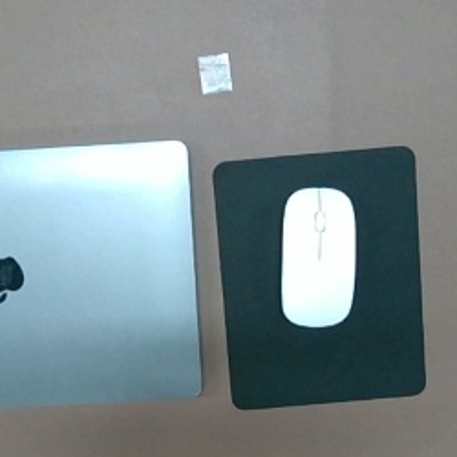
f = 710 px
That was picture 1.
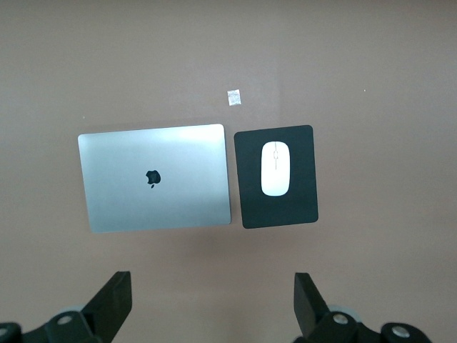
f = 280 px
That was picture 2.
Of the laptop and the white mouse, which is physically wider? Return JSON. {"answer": "laptop"}
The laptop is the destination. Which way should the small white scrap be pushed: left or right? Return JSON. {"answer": "left"}
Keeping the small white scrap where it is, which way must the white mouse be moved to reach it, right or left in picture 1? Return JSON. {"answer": "left"}
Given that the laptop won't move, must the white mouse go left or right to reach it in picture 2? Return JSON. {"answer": "left"}
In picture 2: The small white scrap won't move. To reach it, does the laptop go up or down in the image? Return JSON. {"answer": "up"}
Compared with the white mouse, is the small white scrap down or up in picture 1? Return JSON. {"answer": "up"}
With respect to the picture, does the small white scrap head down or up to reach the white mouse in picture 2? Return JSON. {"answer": "down"}
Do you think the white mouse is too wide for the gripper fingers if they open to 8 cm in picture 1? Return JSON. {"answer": false}
